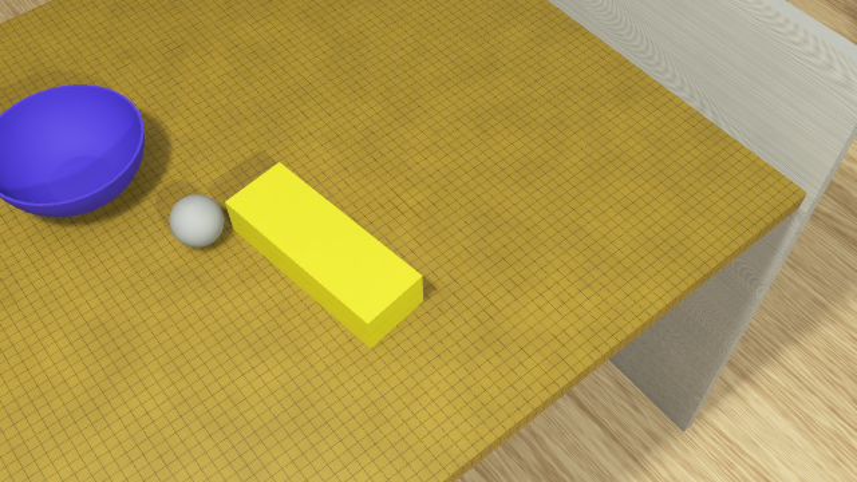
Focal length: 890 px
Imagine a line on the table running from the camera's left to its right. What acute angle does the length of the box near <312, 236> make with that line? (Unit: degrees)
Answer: 44 deg
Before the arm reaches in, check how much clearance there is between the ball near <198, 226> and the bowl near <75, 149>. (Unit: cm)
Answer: 5.9 cm
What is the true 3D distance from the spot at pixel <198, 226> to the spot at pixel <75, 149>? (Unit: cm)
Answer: 22.8 cm
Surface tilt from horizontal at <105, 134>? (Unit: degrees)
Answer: 44 deg
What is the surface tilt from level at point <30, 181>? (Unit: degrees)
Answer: 38 deg
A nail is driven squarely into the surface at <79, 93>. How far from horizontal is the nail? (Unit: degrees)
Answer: 14 deg
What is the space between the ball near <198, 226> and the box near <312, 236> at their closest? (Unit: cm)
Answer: 0.6 cm
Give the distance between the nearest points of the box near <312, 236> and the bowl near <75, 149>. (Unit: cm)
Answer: 10.9 cm
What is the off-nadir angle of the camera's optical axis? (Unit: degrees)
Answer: 35 deg
